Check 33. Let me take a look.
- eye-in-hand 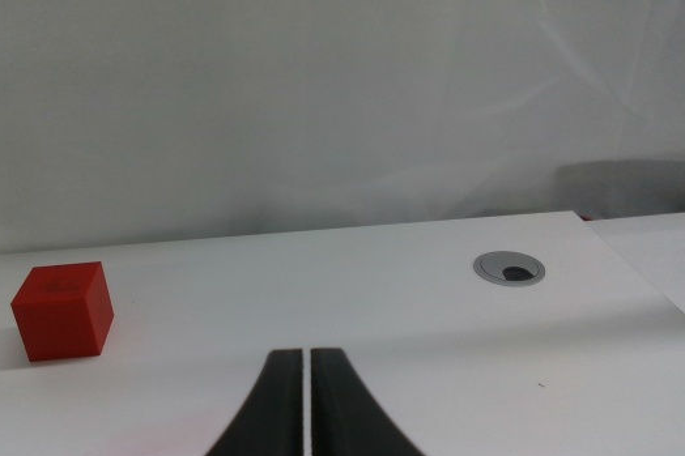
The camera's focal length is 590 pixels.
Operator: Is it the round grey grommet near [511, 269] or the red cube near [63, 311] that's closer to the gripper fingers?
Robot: red cube
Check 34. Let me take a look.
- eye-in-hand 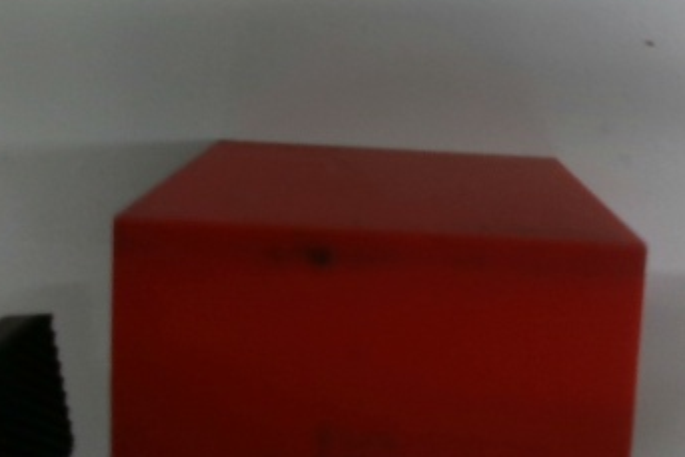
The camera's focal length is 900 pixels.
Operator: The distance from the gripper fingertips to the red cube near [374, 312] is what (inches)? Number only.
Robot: 1.2
